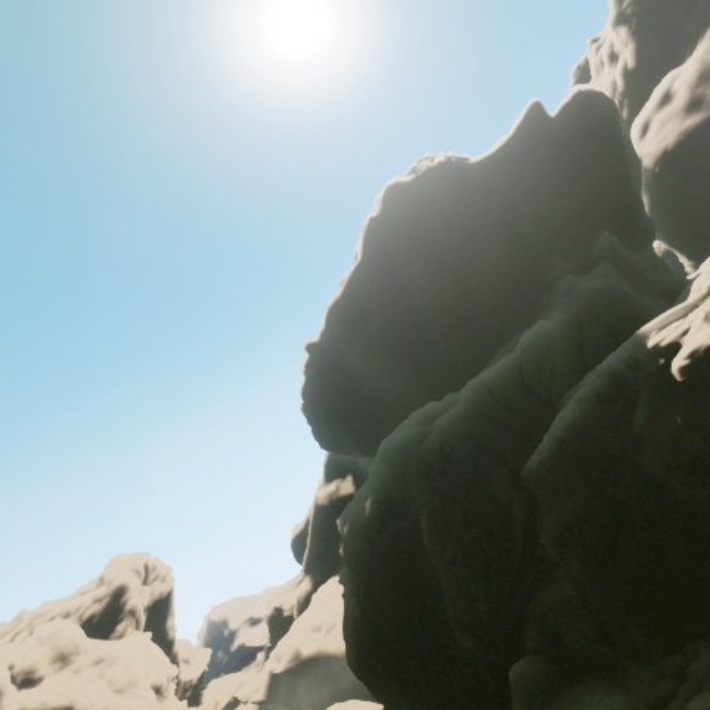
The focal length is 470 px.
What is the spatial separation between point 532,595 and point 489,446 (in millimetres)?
8125

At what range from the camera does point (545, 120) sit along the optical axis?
146ft

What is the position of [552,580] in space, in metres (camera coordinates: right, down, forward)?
(10.52, 11.80, 26.56)

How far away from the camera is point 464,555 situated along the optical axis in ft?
86.0

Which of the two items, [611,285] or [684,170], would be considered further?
[684,170]

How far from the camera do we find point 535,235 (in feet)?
147

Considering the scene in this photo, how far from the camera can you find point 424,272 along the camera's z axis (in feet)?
146

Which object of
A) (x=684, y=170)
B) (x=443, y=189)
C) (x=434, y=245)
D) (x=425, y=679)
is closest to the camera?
(x=425, y=679)

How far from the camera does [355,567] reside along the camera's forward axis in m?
30.6

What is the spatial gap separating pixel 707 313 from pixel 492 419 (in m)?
12.8

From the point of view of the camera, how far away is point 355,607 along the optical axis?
31.3 meters

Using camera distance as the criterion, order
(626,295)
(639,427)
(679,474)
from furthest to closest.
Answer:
1. (626,295)
2. (639,427)
3. (679,474)

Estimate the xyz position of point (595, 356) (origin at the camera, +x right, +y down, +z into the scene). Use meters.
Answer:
(16.41, -0.07, 32.52)

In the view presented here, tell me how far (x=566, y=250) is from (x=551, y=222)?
12.1ft

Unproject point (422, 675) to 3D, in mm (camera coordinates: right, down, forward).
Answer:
(3965, 18439, 29646)

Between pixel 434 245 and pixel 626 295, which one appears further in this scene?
pixel 434 245

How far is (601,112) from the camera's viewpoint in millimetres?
44164

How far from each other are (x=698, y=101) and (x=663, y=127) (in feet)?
19.4

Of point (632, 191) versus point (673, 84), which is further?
point (673, 84)

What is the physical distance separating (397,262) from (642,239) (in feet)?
78.8

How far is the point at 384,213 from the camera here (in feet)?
154

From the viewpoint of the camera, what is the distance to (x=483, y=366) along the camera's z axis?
4114 centimetres

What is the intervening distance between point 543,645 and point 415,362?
2357 cm
